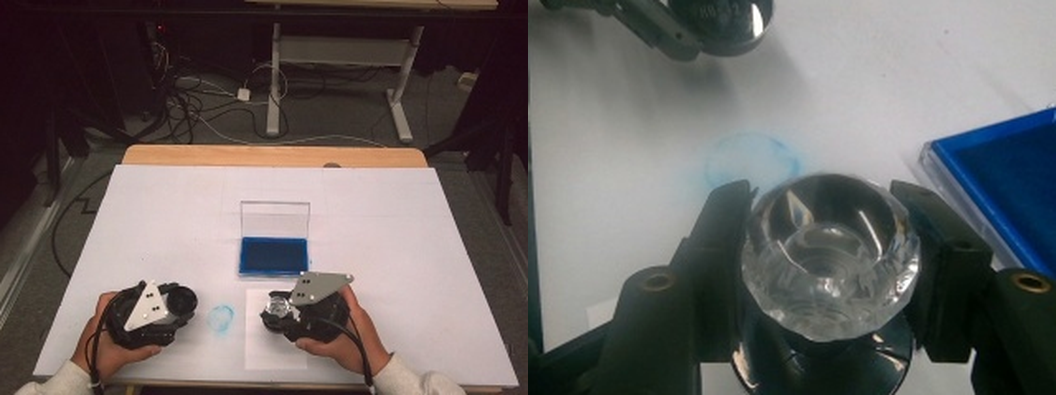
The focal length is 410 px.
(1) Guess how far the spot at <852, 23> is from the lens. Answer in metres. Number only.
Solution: 0.297
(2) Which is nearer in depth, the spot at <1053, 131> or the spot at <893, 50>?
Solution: spot at <1053, 131>
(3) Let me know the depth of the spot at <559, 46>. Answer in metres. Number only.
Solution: 0.269
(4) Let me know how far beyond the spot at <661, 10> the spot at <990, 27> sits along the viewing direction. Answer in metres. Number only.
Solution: 0.113
